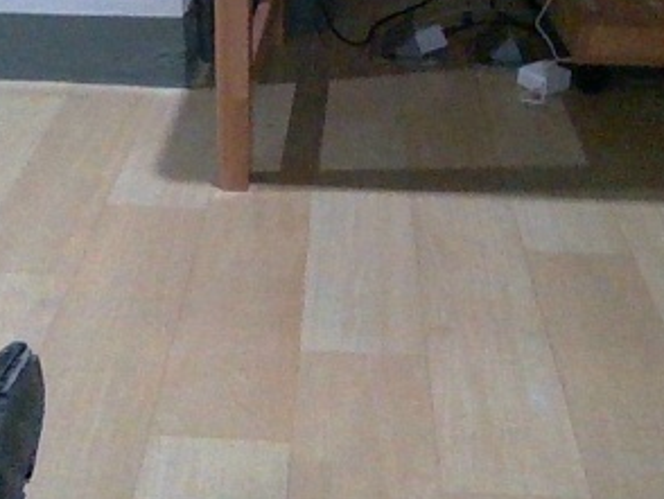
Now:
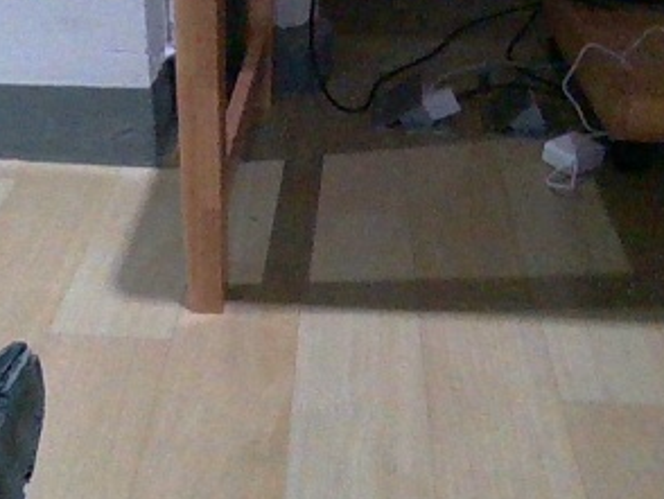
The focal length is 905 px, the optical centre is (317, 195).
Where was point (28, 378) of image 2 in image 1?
on the gripper
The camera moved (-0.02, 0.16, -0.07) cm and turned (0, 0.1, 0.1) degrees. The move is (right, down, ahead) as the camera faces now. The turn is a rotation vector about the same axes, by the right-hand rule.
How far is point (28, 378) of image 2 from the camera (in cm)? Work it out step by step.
In image 1: it moves with the camera, so can't triangulate
Estimated depth: about 9.5 cm
